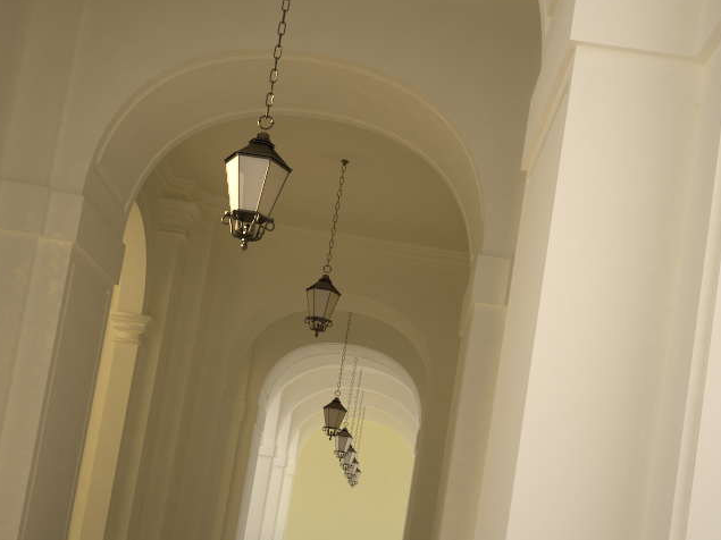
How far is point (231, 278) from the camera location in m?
17.7

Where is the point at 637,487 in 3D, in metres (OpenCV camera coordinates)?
(1.13, 0.88, 3.96)

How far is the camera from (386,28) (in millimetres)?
9519

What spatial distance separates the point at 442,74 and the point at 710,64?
5158 millimetres

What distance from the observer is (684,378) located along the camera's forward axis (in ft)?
12.4

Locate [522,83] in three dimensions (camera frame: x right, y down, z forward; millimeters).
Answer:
(1456, -1636, 9356)

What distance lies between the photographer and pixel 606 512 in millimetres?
3938

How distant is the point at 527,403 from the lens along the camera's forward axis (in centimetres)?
407

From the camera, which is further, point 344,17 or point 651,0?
point 344,17

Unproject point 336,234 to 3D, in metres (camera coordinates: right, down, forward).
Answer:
(-0.42, -0.59, 17.72)

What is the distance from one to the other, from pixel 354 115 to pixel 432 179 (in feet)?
13.9

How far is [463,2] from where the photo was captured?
31.4 ft

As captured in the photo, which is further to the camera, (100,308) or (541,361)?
(100,308)

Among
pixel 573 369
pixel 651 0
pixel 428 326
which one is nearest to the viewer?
pixel 573 369

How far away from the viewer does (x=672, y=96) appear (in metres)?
4.41

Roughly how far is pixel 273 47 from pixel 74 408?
384 cm

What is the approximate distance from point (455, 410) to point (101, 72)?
4.42m

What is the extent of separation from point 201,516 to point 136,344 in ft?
11.3

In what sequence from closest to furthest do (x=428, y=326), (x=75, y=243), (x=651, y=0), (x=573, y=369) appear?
(x=573, y=369) → (x=651, y=0) → (x=75, y=243) → (x=428, y=326)

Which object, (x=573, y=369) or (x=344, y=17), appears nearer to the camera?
(x=573, y=369)

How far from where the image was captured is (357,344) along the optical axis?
72.1 feet

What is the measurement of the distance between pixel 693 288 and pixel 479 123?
18.1 ft

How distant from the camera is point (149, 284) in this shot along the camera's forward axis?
15.6 metres
